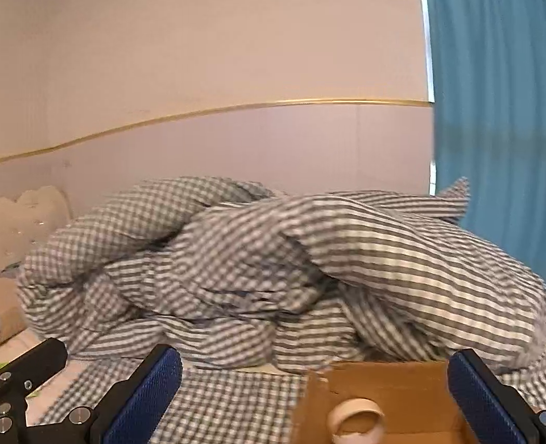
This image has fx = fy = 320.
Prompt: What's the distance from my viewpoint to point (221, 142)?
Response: roughly 1434 millimeters

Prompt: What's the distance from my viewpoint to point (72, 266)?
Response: roughly 597 millimeters

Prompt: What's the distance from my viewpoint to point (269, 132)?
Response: roughly 1389 millimeters

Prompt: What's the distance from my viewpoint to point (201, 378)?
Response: roughly 595 millimeters

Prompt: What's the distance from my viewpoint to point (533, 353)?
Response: roughly 377 millimeters

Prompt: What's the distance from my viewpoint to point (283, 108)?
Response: roughly 1351 millimeters

